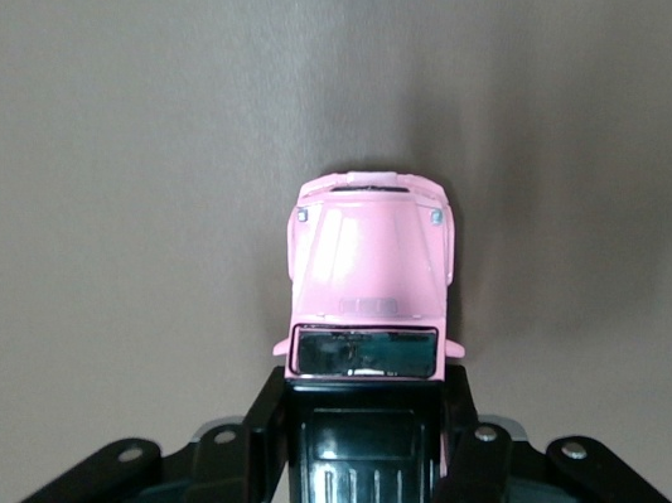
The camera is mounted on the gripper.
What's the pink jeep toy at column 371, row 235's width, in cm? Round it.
5 centimeters, roughly.
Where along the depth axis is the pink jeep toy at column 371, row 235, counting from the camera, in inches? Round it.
The camera is 6 inches from the pink jeep toy at column 371, row 235.
